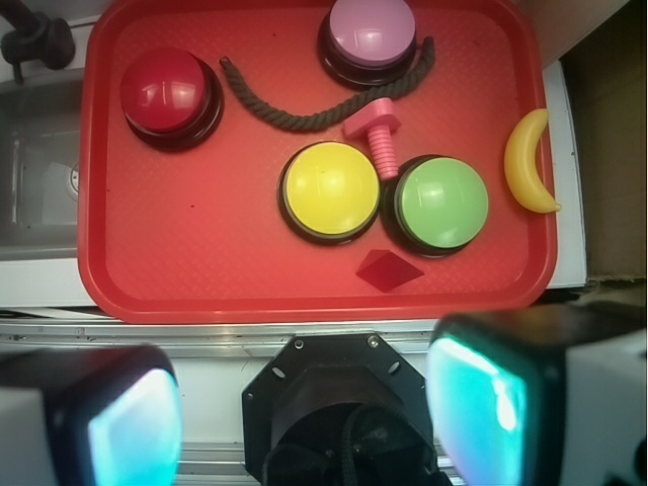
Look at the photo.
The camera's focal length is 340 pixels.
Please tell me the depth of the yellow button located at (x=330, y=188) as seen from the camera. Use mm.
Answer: Roughly 255 mm
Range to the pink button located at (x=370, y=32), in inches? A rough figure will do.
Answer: Roughly 10 in
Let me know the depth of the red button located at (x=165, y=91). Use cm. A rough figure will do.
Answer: Roughly 26 cm
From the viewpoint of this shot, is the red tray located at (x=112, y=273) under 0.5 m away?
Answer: Yes
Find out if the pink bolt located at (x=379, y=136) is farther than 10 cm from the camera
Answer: Yes
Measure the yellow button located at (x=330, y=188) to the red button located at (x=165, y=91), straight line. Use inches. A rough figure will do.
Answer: Roughly 6 in
